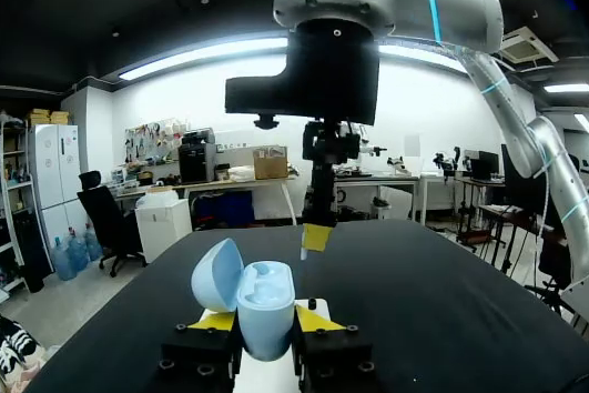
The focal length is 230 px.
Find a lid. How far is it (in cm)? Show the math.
Pixel: (217, 271)
Edge pixels: (193, 270), (239, 278)
Size in the image = sqrt((239 - 193)**2 + (278 - 270)**2) = 47 px
Actual size ~ 2.2 cm
Distance from the camera = focal length * actual size / size in the image = 230 * 2.2 / 47 = 10.8 cm
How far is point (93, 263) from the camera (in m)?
2.305
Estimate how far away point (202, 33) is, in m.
2.236
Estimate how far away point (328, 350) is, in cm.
7.0
